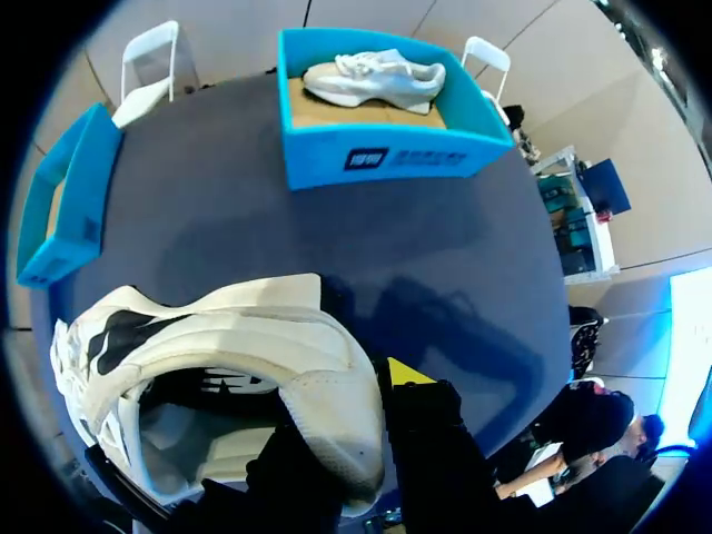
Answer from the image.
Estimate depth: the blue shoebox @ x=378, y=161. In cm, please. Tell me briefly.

From the viewpoint of this photo, the blue shoebox @ x=378, y=161 is 31.1 centimetres away.

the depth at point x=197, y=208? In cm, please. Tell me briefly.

The range from the camera to point x=197, y=208 is 28.0 centimetres.

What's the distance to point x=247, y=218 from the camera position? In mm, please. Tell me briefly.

Point x=247, y=218 is at a depth of 305 millimetres.

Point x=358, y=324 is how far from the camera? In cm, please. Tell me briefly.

From the viewpoint of this photo, point x=358, y=324 is 33.6 centimetres away.

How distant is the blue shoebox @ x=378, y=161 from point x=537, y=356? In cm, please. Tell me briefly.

The distance separating point x=537, y=356 and the blue shoebox @ x=378, y=161 is roughly 56.6 centimetres.

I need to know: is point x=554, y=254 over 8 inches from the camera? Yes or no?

Yes

